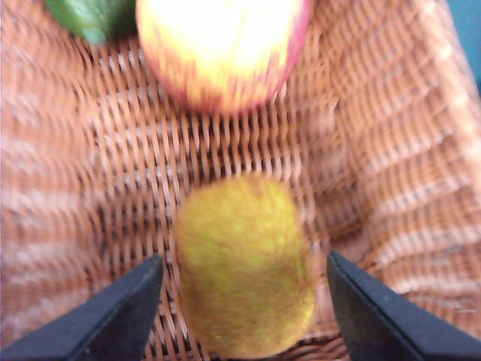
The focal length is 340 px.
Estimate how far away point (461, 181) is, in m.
0.130
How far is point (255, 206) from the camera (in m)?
0.123
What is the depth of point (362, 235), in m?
0.174
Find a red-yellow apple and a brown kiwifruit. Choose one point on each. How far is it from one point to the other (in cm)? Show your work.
Red-yellow apple: at (222, 45), depth: about 12.1 cm
Brown kiwifruit: at (244, 263), depth: about 11.9 cm
Gap in the image plane: about 7.7 cm
Depth gap = 12.1 - 11.9 = 0.2 cm
Total distance = sqrt(gap in the image plane^2 + depth gap^2) = sqrt(7.7^2 + 0.2^2) = 7.7 cm
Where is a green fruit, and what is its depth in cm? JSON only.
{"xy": [98, 18], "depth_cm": 15.2}
